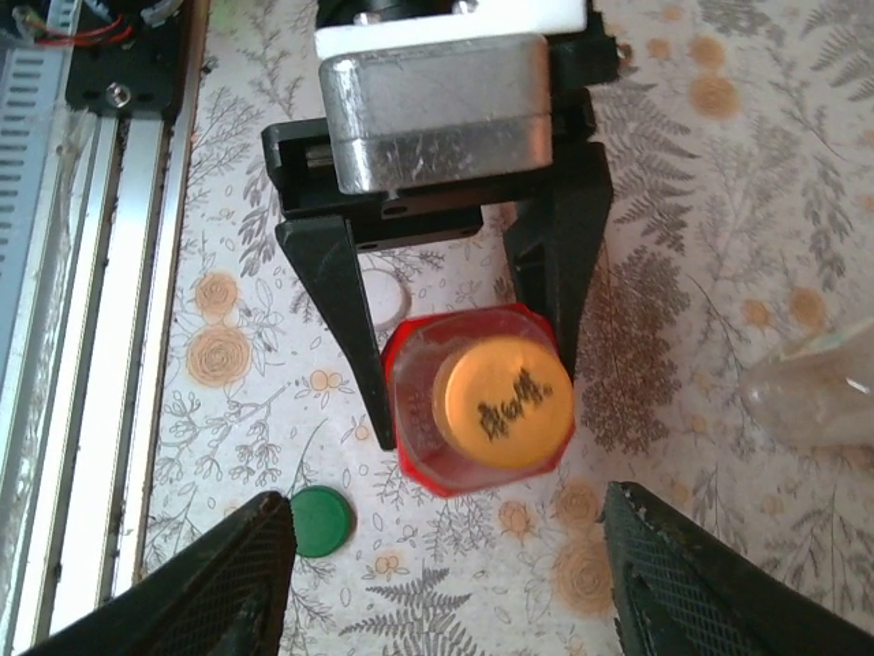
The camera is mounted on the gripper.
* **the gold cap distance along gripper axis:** 1.0 in
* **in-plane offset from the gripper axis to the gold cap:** 0.5 in right, 0.4 in up
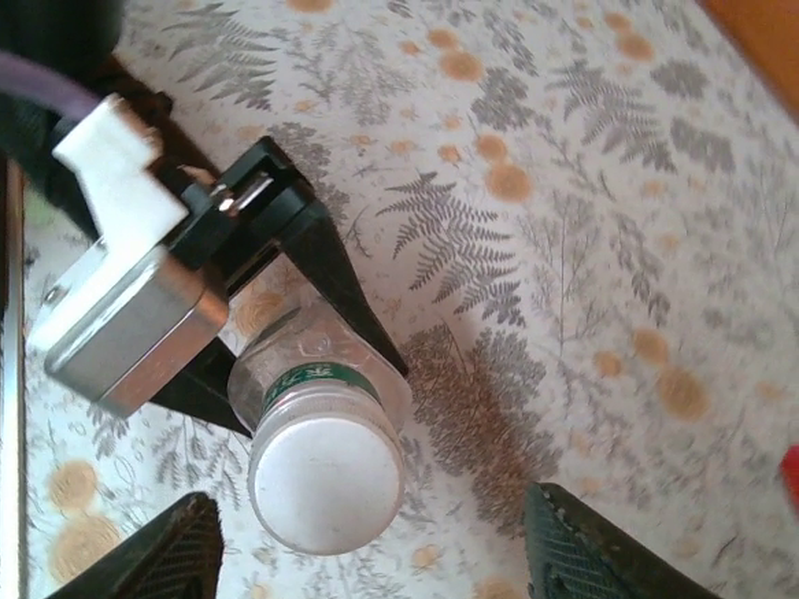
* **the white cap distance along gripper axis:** 1.1 in
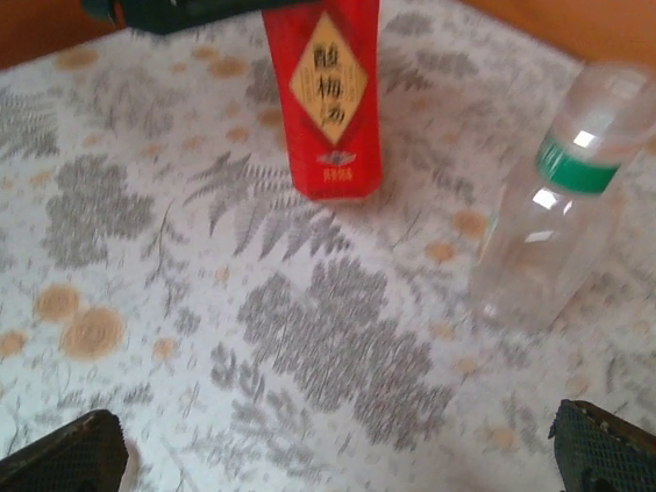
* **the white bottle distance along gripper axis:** 5.7 in
